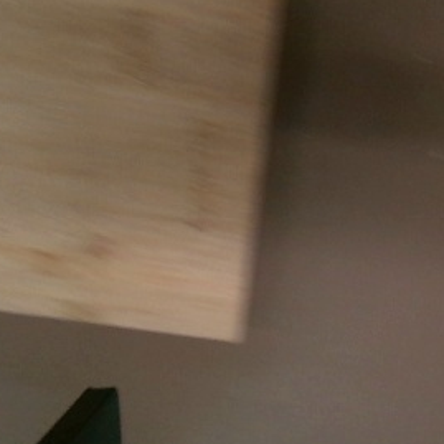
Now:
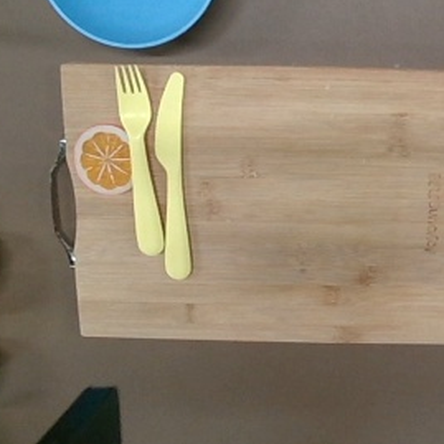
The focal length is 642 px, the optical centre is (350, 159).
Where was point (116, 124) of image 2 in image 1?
out of view
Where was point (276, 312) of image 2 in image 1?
out of view
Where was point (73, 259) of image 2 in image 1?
out of view
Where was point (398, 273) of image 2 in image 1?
[149, 249]
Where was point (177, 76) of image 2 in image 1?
out of view
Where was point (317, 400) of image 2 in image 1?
[53, 367]
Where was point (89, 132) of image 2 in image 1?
out of view
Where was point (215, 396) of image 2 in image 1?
out of view
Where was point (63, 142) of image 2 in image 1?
out of view
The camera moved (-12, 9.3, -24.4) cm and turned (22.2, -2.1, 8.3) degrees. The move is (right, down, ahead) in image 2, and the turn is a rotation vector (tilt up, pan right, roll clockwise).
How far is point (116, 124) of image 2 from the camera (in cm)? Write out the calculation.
Match in image 1: out of view, so can't triangulate
Depth by eye: about 51.6 cm
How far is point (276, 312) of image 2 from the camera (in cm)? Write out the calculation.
Match in image 1: out of view, so can't triangulate
Depth by eye: about 55.3 cm
